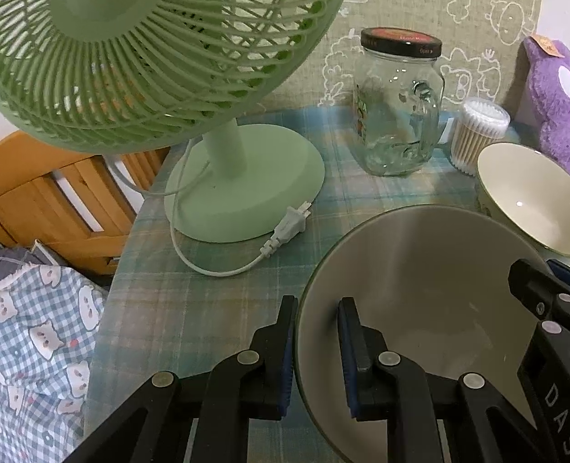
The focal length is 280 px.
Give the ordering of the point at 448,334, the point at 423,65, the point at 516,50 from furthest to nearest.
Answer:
the point at 516,50
the point at 423,65
the point at 448,334

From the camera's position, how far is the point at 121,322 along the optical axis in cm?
20.0

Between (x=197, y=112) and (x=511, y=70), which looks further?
(x=511, y=70)

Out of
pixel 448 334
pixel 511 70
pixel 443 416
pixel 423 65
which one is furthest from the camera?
pixel 511 70

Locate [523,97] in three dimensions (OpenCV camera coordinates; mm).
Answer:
(364, -213, 280)

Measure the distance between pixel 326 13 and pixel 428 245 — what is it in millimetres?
134

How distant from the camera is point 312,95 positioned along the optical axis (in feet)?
1.105

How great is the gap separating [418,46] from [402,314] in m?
0.193

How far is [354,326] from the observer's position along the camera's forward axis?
0.301 feet

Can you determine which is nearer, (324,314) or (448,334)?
(324,314)

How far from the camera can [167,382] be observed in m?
0.067

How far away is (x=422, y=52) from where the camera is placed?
6.46 inches

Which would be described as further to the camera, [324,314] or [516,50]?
[516,50]

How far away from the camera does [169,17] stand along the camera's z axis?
0.078 m

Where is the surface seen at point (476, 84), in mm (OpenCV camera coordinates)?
(266, -212, 288)

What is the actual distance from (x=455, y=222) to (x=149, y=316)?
0.224m

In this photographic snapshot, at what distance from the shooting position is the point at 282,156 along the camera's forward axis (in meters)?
0.275

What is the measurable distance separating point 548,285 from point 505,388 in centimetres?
6.5

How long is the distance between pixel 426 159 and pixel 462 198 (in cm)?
5.6

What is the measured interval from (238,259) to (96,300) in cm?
45.2

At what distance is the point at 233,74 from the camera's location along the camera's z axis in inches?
4.59

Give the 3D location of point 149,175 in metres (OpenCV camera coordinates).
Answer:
(-0.208, -0.084, 0.387)

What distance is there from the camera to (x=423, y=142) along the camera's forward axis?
0.751 feet
